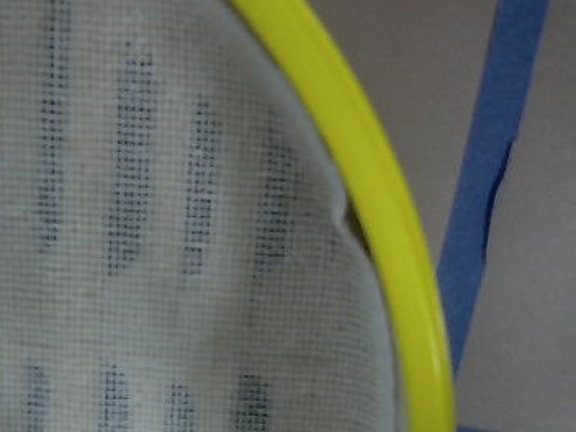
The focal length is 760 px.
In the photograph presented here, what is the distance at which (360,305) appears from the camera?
137 millimetres

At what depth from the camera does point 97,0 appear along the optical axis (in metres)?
0.13

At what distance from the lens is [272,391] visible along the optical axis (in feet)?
0.47

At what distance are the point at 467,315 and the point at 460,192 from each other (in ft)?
0.09

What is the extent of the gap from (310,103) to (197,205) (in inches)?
1.87

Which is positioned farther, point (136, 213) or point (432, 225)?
point (432, 225)

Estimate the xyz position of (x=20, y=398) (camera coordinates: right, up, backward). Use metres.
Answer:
(-0.052, -0.036, -0.143)

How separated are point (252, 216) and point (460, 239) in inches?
1.97

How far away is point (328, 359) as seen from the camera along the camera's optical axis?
0.14 m

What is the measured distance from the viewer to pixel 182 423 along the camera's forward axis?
145 mm

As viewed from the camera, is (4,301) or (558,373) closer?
(4,301)

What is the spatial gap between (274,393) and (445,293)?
0.150 ft

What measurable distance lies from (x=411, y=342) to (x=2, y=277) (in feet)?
0.26

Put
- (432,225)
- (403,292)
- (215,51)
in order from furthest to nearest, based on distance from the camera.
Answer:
1. (432,225)
2. (215,51)
3. (403,292)

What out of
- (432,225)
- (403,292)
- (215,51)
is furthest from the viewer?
(432,225)

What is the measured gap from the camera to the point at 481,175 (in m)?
0.16

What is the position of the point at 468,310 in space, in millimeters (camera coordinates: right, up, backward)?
(39, -20, -166)

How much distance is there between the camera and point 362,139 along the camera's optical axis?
9.7 cm

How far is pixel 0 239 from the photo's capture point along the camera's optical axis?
0.14 metres

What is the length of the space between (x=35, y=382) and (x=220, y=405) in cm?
3.6

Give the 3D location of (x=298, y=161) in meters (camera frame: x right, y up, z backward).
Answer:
(0.002, 0.010, -0.133)

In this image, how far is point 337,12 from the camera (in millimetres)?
154

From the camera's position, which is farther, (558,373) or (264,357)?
(558,373)
